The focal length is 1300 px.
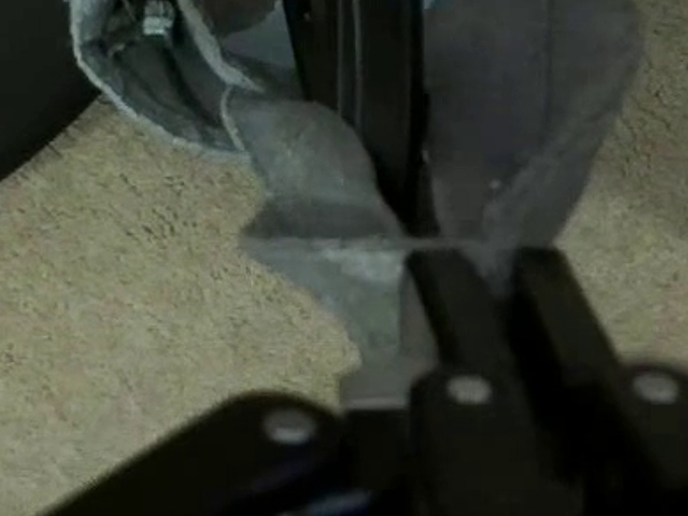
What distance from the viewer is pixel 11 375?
1329mm

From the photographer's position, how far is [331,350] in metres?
1.282

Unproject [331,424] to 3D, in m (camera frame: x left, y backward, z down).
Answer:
(0.001, -0.122, 0.016)

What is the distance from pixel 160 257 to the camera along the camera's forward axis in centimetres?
124.9

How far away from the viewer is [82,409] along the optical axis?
1.339 m

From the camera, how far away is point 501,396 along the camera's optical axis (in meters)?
0.129

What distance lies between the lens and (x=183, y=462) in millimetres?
115

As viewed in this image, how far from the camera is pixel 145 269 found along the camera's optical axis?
49.48 inches

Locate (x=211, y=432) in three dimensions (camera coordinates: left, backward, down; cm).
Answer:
(1.2, -11.9, 1.6)

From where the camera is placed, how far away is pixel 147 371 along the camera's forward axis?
1311mm

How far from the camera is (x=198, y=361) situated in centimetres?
129.9

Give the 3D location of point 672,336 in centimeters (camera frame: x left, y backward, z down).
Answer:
(-31.0, -125.3, 7.4)
